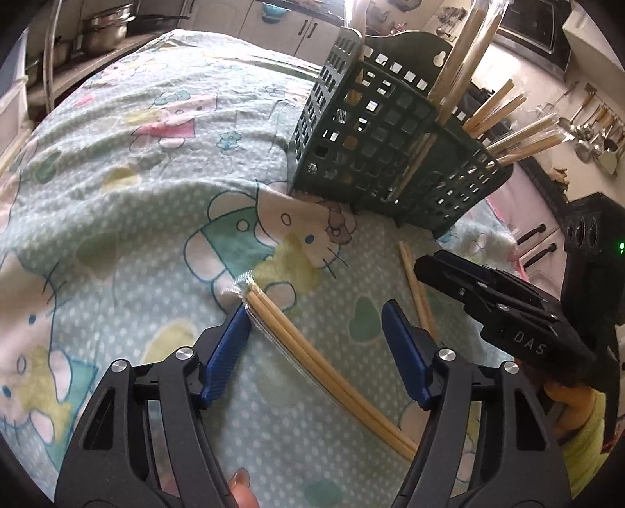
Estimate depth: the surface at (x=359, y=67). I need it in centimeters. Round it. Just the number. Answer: 10
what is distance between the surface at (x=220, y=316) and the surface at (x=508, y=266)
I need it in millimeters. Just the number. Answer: 439
